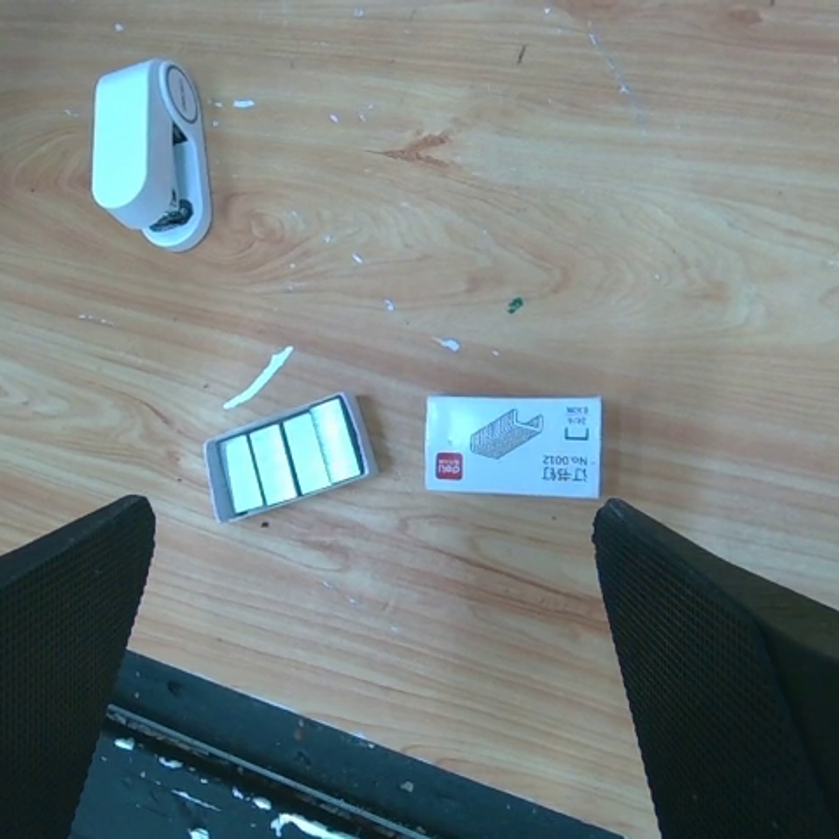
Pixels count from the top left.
Is the target, the stapler at <152, 184>, left or right of where the fingers are?
Answer: left
What is the forward (approach-axis) distance from the jaw tips to the stapler at <152, 184>? Answer in cm. Round it.
Answer: 14 centimetres
